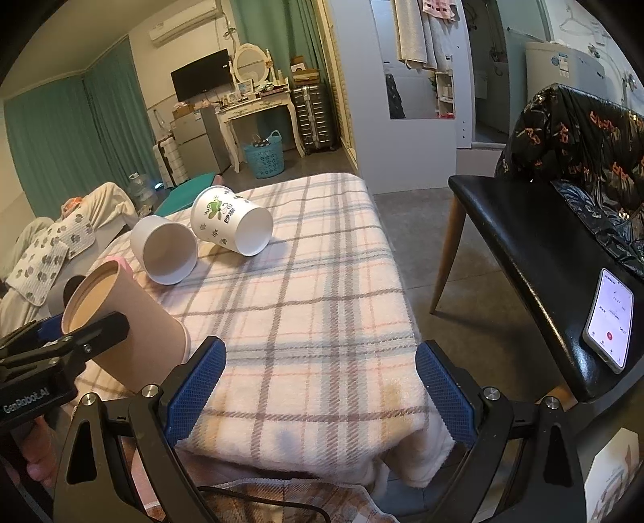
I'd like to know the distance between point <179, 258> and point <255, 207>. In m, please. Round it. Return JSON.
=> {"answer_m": 0.12}
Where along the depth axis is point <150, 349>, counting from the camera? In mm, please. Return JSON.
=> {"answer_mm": 145}
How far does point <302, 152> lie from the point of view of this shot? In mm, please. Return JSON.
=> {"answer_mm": 2249}
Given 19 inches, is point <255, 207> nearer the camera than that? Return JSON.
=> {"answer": true}
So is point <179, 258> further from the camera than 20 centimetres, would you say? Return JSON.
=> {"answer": true}
